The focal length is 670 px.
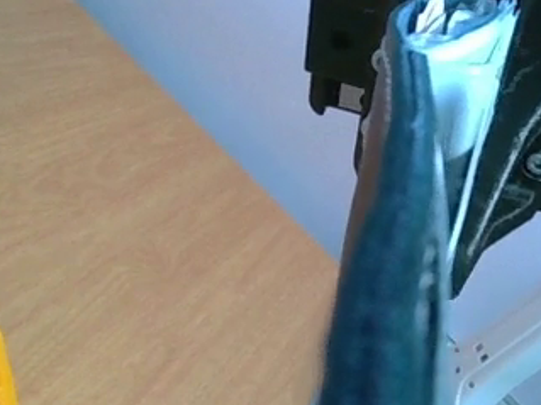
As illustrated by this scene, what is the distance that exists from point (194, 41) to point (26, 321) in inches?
18.86

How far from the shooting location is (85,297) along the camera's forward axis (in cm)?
62.1

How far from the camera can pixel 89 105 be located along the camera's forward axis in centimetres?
80.7

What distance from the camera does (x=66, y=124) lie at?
0.763m

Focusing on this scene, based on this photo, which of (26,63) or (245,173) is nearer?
(26,63)

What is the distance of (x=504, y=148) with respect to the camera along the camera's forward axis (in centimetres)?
13.2

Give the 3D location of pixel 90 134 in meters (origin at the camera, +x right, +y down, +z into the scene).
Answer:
(-0.194, -0.073, 0.775)

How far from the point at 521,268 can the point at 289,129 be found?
36.5 cm

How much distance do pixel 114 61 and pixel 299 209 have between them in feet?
1.000

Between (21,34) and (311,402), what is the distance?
1.745 ft

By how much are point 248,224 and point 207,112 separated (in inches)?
7.65

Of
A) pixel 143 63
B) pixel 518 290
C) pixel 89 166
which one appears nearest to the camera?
pixel 89 166

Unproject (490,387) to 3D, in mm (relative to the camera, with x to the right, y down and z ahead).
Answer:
(189, 159, 542)

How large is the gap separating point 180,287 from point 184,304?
0.069ft

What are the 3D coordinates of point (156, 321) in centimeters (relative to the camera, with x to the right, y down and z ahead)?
(-10.6, 11.4, 65.0)

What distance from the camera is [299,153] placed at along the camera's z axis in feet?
2.994

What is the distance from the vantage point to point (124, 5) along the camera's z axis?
3.116ft

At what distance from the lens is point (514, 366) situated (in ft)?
1.718

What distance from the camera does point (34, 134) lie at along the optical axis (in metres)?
0.723

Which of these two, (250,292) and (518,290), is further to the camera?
(518,290)

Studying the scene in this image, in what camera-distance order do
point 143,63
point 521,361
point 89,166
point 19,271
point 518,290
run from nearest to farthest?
1. point 521,361
2. point 19,271
3. point 89,166
4. point 518,290
5. point 143,63

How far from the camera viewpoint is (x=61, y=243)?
64.8 cm

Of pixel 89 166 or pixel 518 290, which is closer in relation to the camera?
pixel 89 166
